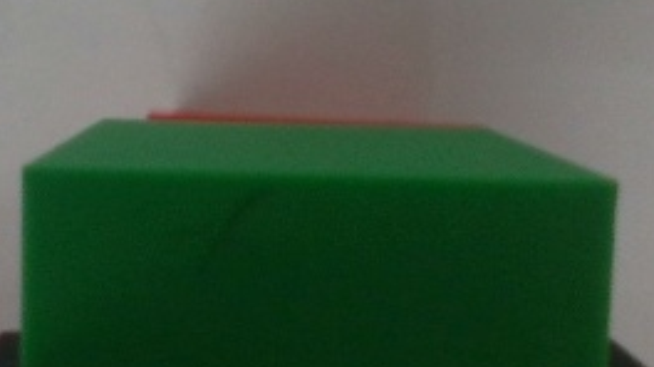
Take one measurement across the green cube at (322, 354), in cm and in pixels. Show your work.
True span ≈ 5.3 cm
Opposite edges: (24, 349), (606, 360)
Apparent span = √((606 − 24)² + (360 − 349)²) = 582 px
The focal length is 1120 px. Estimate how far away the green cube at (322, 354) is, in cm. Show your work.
Distance = focal length × true span / apparent span = 1120 × 5.3 / 582 = 10.2 cm
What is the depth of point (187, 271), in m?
0.101
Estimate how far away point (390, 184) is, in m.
0.101
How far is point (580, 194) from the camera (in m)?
0.101
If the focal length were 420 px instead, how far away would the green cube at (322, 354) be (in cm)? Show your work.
Distance = focal length × true span / apparent span = 420 × 5.3 / 582 = 3.8 cm
